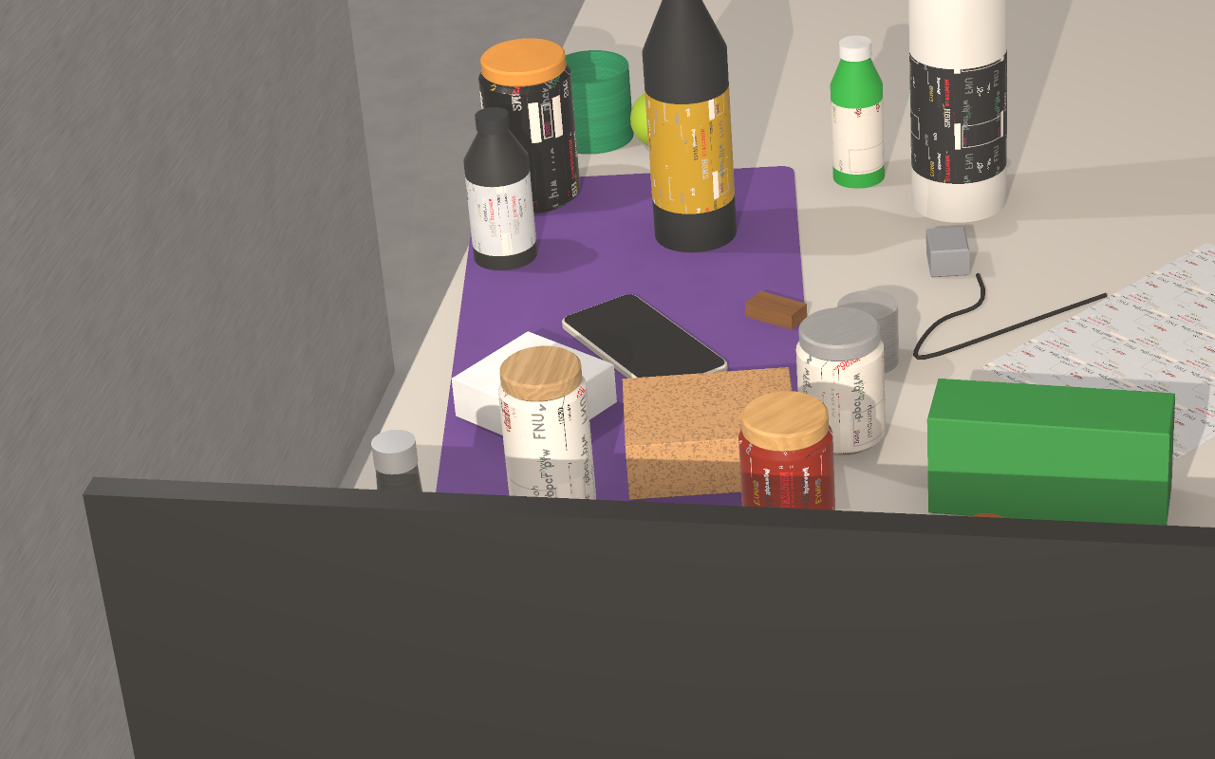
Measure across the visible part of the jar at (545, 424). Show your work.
True size ~ 6.6 cm
Opposite edges: (502, 428), (588, 421)
Apparent size = sqrt((588 - 502)**2 + (428 - 421)**2) = 86 px
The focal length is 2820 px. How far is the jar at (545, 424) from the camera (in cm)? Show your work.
Distance from the camera = focal length * true size / apparent size = 2820 * 6.6 / 86 = 216.4 cm
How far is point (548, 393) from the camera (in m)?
2.133
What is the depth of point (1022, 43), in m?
2.925
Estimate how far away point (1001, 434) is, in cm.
213.9
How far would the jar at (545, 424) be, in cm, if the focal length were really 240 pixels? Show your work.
Distance from the camera = focal length * true size / apparent size = 240 * 6.6 / 86 = 18.4 cm
